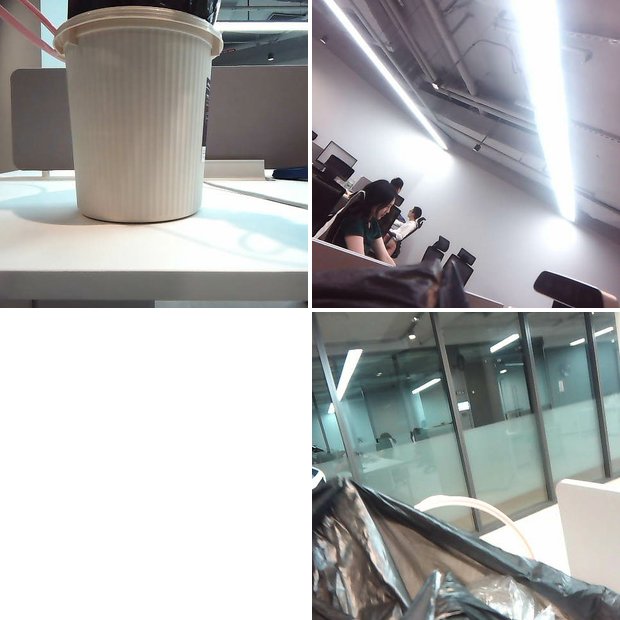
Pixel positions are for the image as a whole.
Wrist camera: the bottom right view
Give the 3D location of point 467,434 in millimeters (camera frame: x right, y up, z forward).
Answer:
(17, 340, 3114)

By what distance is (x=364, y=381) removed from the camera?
2.77m

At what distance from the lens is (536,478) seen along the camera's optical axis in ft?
11.52

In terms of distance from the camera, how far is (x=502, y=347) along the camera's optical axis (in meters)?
3.27

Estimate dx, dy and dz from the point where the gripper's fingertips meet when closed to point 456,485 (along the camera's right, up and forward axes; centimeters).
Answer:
(-9.7, -17.1, 299.4)

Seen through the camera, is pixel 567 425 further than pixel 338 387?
Yes

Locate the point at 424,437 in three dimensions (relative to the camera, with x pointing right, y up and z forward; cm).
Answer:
(-43.2, 29.4, 299.6)

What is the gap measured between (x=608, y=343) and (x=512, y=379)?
1530 millimetres

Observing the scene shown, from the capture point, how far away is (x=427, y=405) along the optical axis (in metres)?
3.00

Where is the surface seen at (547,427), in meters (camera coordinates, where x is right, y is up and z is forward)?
(0.991, 0.470, 3.534)

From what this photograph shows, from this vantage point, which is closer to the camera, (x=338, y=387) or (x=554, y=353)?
(x=338, y=387)

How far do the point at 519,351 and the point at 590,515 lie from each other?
9.929 feet

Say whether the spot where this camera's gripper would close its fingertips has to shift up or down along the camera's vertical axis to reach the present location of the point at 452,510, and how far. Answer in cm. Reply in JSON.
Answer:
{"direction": "down", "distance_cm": 43.1}

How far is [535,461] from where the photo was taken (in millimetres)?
3494

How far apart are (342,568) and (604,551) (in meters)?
0.67

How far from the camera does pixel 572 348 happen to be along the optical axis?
11.944 feet

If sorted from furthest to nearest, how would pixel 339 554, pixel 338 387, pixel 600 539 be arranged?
pixel 338 387
pixel 600 539
pixel 339 554

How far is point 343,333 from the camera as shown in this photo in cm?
263.8

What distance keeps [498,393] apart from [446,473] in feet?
3.57

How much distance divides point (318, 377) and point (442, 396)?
1154mm

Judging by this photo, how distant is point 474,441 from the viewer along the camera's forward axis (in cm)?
314.8

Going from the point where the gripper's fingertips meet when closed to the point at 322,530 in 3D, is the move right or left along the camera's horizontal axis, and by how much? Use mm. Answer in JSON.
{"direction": "left", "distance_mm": 91}

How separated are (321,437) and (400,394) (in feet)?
2.74

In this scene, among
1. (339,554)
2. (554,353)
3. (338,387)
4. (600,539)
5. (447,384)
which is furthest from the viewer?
(554,353)

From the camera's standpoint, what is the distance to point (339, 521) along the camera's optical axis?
204mm

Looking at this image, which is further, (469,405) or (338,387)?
(469,405)

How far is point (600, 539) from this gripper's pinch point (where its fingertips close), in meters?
0.70
